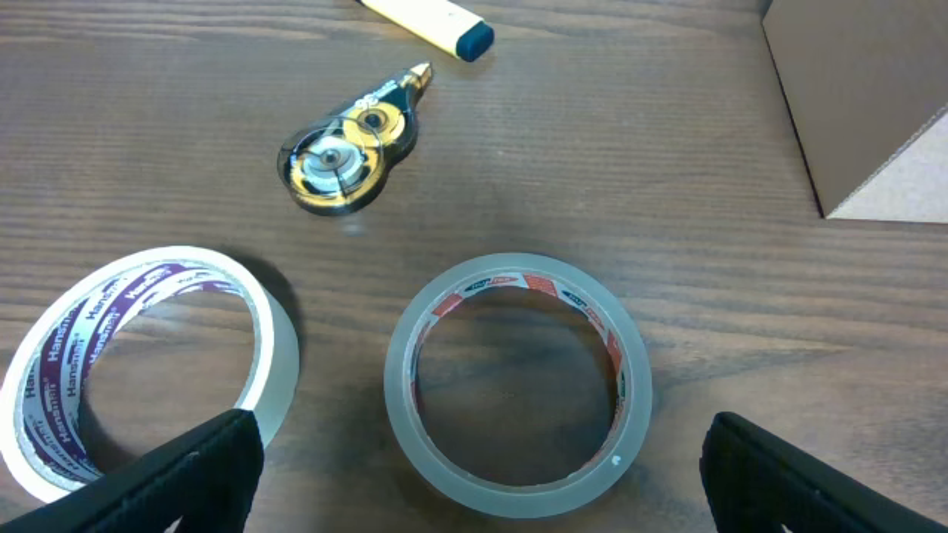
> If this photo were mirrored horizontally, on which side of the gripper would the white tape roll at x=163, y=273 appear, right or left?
Right
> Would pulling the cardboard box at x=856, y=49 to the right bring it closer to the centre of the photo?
No
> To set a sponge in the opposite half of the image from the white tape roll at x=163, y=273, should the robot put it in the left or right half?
Right
